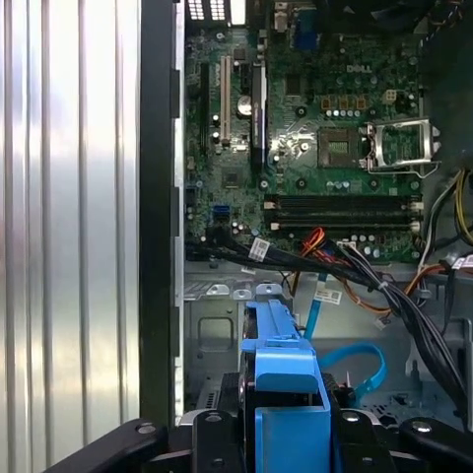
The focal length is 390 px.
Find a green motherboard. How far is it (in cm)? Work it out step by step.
Pixel: (329, 88)
Edge pixels: (298, 246), (306, 45)
Size in the image = sqrt((306 - 298)^2 + (246 - 45)^2) = 201 px
Physical size: about 21.1 cm
Distance from the camera = focal length * physical size / size in the image = 390 * 21.1 / 201 = 40.9 cm
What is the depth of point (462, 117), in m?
0.341
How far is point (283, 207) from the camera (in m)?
0.393
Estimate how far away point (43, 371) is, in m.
0.413
